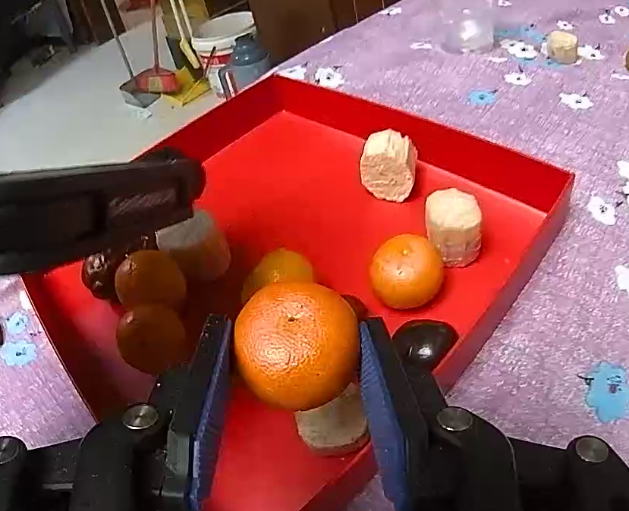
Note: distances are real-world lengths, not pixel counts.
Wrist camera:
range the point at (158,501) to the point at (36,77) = 388.6 centimetres
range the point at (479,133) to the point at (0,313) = 34.2 centimetres
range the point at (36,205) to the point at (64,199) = 0.7 centimetres
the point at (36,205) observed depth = 8.1 centimetres
